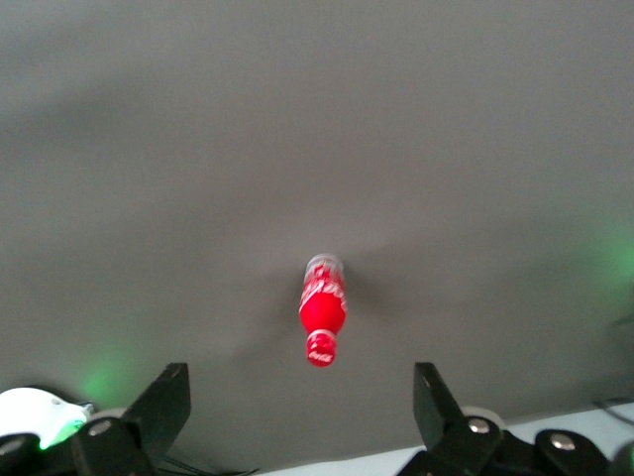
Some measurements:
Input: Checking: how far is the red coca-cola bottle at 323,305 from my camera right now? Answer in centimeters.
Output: 38.6
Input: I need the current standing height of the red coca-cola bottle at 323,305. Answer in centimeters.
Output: 19.8
